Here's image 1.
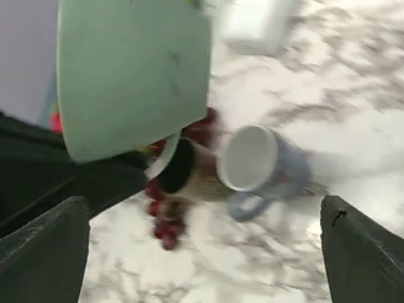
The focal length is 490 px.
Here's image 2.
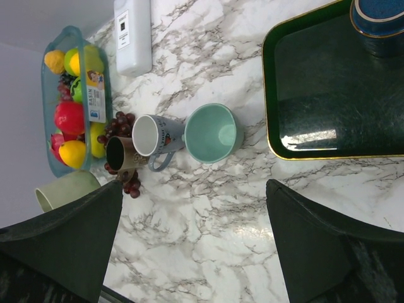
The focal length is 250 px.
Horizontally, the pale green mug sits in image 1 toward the left.
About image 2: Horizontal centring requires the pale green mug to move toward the right.
